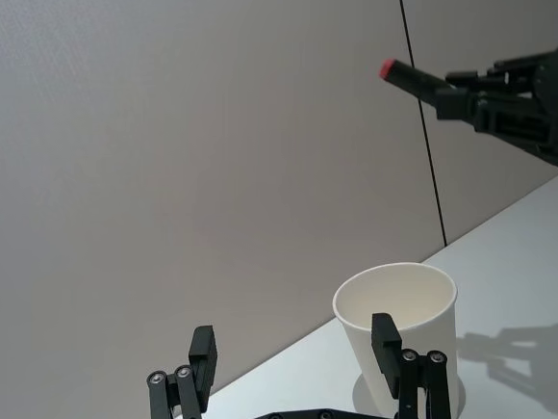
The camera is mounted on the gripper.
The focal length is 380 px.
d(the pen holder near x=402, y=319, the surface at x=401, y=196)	8.1 inches
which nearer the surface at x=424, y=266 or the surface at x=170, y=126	the surface at x=424, y=266
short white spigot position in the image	not in this picture
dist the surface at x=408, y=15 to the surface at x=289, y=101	7.6 inches
